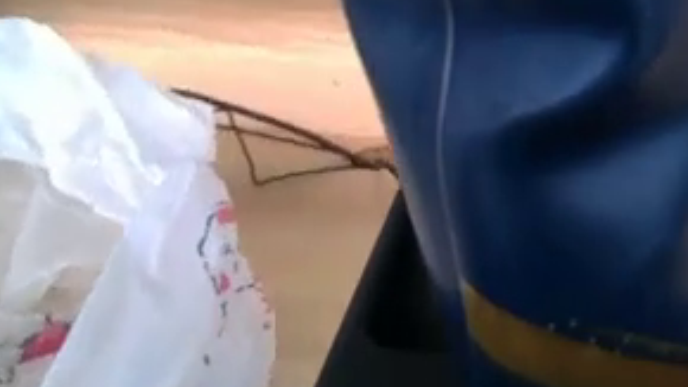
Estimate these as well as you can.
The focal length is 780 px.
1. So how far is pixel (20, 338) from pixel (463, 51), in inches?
Approx. 17 inches
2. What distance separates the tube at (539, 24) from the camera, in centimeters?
Approx. 5 centimeters
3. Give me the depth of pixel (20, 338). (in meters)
Approx. 0.44 meters
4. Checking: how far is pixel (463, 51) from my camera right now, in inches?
Approx. 2 inches
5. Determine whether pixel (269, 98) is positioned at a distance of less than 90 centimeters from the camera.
Yes
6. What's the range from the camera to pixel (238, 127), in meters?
Approx. 0.68 meters
